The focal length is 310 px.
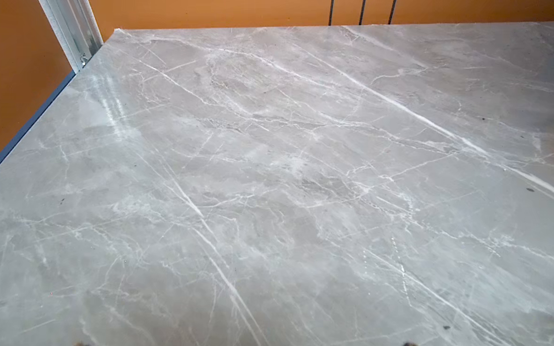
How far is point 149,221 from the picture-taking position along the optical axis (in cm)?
21.0

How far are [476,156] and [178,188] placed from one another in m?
0.224

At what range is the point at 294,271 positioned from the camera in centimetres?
18.8

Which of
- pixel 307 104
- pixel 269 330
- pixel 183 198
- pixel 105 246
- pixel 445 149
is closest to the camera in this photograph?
pixel 269 330

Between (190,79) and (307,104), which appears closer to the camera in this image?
(307,104)

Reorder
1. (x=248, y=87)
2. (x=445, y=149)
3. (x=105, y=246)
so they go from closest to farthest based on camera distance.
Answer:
1. (x=105, y=246)
2. (x=445, y=149)
3. (x=248, y=87)

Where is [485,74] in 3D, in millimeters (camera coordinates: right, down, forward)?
(197, -88, 327)

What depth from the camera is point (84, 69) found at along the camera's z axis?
0.349 m

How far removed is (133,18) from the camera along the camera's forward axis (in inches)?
16.40

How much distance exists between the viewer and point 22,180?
0.768 feet

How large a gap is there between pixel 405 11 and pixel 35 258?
0.450m

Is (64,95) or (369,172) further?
(64,95)

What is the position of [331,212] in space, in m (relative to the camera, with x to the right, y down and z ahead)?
(0.035, 0.025, 0.216)

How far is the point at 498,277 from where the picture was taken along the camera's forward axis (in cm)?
18.8

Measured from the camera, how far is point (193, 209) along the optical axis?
0.217m

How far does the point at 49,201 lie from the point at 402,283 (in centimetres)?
24.8

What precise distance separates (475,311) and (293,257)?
0.321ft

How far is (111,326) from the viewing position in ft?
0.535

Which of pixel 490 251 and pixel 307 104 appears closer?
pixel 490 251

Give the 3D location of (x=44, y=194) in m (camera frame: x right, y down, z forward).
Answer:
(-0.181, 0.016, 0.226)

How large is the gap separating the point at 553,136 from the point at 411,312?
0.192 meters

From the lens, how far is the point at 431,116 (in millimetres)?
284

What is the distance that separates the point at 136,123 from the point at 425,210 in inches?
9.68
